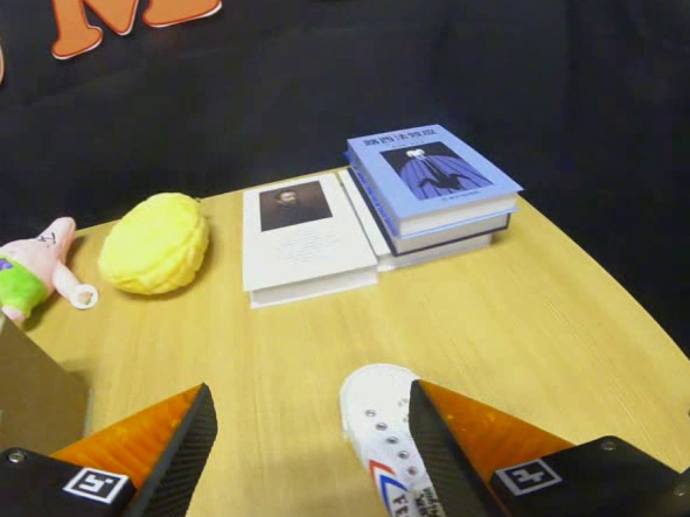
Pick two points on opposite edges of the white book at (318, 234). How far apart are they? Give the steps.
True size ≈ 17.0 cm
Opposite edges: (243, 250), (362, 226)
Size in the image = √((362 - 243)² + (250 - 226)²) = 121 px
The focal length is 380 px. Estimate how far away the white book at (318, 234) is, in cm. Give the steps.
Depth = focal length · true size / size in the image = 380 · 17.0 / 121 = 53.4 cm
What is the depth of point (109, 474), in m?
0.067
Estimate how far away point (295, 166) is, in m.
0.841
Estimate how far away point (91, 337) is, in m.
0.465
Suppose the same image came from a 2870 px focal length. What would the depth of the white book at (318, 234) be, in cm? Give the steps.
Depth = focal length · true size / size in the image = 2870 · 17.0 / 121 = 403.2 cm
